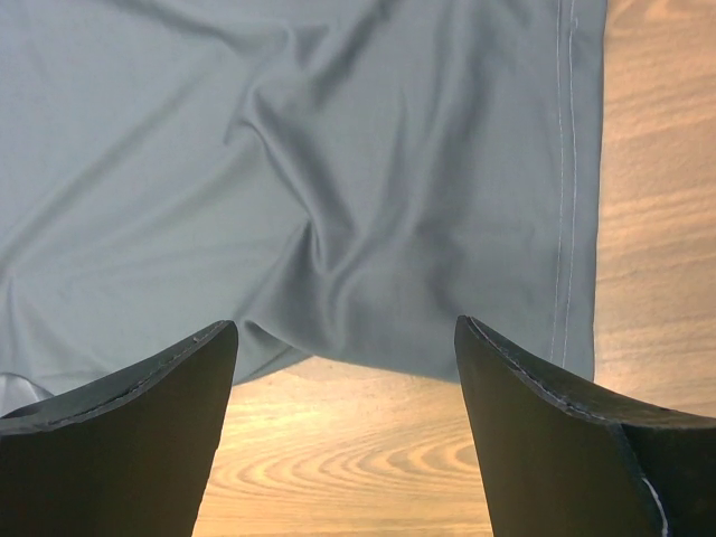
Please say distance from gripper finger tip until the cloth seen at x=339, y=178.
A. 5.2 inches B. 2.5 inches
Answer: A
